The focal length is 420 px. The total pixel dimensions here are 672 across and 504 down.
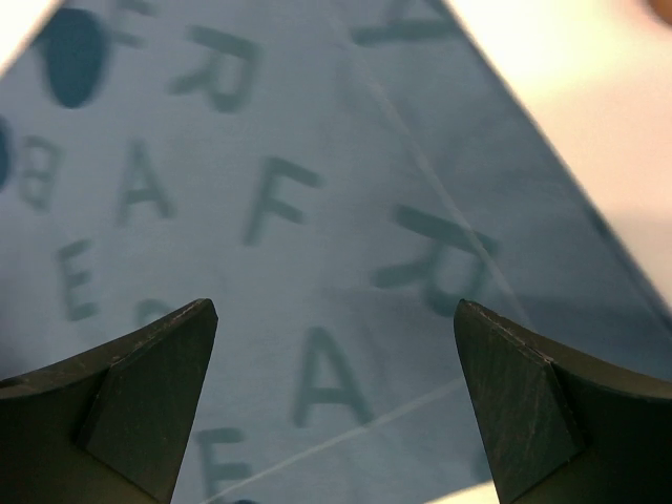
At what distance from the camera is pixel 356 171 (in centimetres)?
22.6

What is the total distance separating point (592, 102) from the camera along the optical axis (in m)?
0.185

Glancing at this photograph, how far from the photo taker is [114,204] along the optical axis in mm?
295

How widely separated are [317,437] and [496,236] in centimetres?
15.0

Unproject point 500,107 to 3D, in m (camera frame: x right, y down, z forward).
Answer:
(0.081, -0.069, 0.199)

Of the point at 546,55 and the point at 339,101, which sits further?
the point at 339,101

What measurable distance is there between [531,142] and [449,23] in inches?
2.88

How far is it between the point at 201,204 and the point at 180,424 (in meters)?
0.174

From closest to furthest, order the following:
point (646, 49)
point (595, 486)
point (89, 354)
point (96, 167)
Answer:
point (595, 486), point (89, 354), point (646, 49), point (96, 167)

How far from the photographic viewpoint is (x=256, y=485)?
0.840 ft

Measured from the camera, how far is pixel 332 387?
0.771 ft

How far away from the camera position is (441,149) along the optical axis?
0.209m

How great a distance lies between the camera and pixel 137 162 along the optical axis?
0.939ft

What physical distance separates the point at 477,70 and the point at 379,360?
15.7 centimetres

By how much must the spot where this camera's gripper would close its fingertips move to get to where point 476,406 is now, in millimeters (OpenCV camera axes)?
(44, 27, -24)

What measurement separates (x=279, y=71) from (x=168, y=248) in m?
0.135

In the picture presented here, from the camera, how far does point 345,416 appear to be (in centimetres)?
23.2

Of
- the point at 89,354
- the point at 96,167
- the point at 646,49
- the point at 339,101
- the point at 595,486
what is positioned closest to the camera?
the point at 595,486

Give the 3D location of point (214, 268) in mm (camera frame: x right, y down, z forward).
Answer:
(-75, 11, 263)

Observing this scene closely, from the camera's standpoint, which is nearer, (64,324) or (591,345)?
(591,345)

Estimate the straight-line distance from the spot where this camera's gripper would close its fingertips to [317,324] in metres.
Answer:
0.091

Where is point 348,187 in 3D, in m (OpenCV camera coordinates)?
(0.009, -0.035, 0.229)

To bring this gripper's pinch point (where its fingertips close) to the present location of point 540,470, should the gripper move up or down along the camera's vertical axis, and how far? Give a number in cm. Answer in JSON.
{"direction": "down", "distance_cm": 2.5}

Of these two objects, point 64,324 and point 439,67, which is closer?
point 439,67

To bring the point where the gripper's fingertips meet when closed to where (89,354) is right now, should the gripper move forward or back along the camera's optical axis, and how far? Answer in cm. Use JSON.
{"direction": "back", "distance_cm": 5.6}

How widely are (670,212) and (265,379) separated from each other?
0.728 feet

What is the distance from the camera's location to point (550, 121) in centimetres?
19.1
